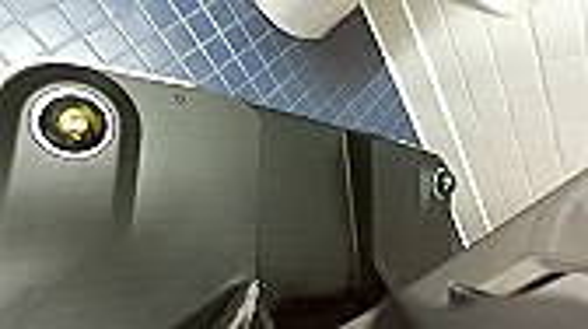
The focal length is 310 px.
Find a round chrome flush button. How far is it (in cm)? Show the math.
Position in the image: (71, 117)
Endpoints: (71, 85), (71, 155)
Span in the image = 155 - 85 = 70 px
Physical span ~ 5.3 cm
Depth = focal length * physical span / span in the image = 310 * 5.3 / 70 = 23.5 cm
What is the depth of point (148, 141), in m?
0.275
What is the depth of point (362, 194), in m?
0.455
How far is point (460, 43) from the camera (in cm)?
76.3
